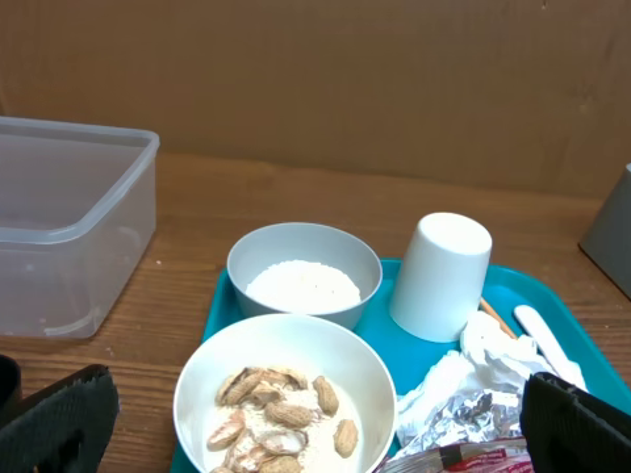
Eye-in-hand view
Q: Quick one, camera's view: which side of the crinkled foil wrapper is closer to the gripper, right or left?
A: Left.
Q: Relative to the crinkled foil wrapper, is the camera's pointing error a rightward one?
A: No.
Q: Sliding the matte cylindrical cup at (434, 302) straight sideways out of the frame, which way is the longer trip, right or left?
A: Left.
